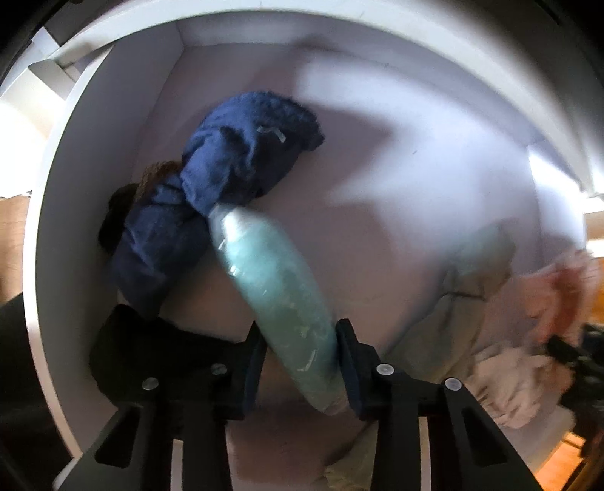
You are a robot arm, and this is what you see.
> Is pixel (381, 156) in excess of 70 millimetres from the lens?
yes
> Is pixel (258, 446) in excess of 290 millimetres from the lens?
no
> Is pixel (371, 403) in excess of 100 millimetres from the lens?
no
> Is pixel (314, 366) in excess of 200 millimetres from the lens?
no
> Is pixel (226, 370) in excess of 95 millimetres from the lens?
no
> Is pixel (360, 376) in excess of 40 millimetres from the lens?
yes
